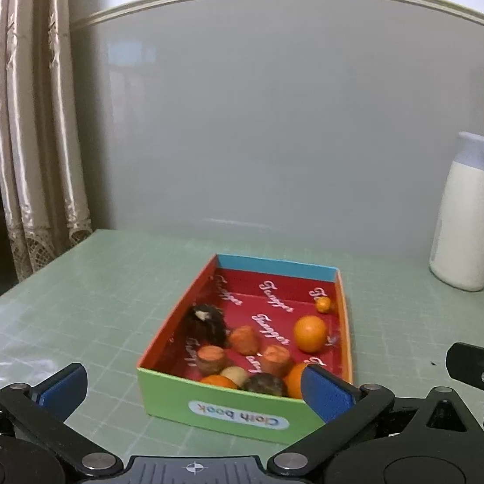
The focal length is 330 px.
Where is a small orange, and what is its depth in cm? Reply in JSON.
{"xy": [310, 330], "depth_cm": 31.7}
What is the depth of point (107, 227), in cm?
78.8
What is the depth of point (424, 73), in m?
0.384
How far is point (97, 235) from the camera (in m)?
0.698
